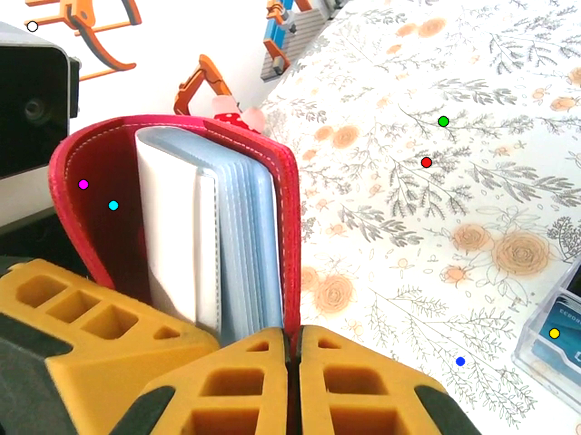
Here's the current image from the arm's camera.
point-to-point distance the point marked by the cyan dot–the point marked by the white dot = 546 mm.
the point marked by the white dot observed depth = 493 mm.
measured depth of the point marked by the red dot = 392 mm.
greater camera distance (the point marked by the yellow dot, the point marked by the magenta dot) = The point marked by the yellow dot.
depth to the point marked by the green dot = 407 mm.
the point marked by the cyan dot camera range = 120 mm.
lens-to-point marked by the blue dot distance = 280 mm.
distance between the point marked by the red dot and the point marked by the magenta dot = 357 mm.
